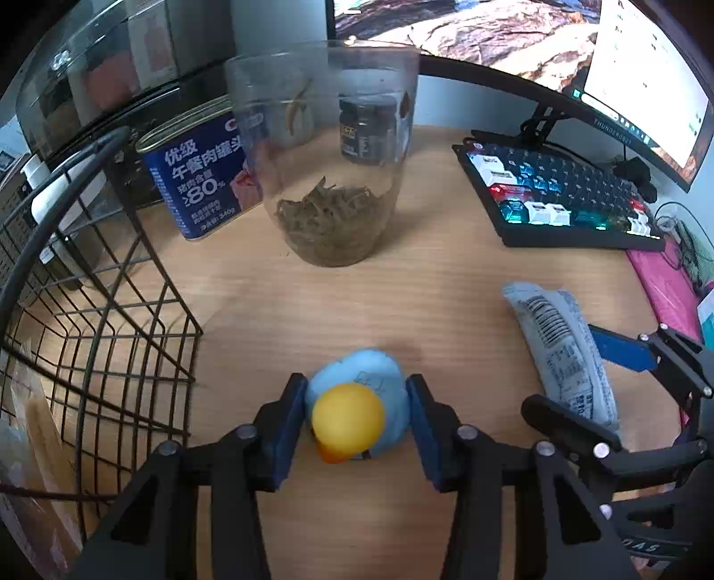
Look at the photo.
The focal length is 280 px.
how far away is the point at 438,514 from the camera in this shot
In inches, please. Digits only.

3.7

Estimate how far from the lens the point at 583,275 is. In inches, please. Digits only.

6.5

Compare the depth of the point at 574,247 and the point at 508,123. Which is farther?

point at 508,123

does the camera sit more than 1 inch from the point at 410,89

Yes.

